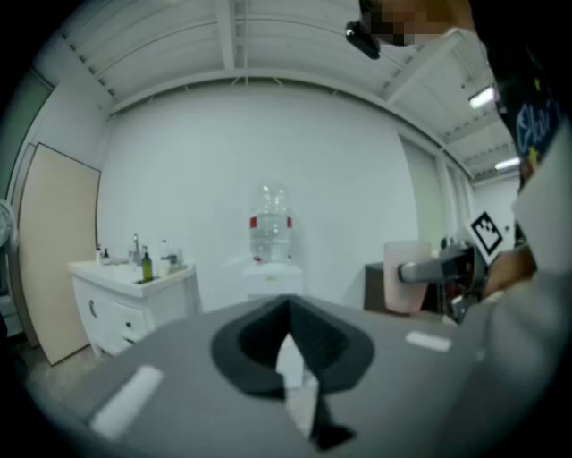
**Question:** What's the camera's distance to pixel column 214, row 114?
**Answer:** 87.9 centimeters.

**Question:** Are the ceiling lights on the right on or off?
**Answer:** They are on.

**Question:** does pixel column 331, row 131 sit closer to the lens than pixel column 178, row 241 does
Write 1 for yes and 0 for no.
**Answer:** 0

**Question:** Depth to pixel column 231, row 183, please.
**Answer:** It's roughly 88.9 centimeters from the lens.

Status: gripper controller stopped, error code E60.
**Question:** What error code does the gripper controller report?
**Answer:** The gripper controller reports error code E60.

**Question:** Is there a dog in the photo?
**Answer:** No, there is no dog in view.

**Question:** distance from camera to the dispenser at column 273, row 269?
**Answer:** Close to 63.8 centimeters.

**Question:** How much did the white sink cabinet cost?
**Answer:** I can't tell what the cabinet cost from a photo.

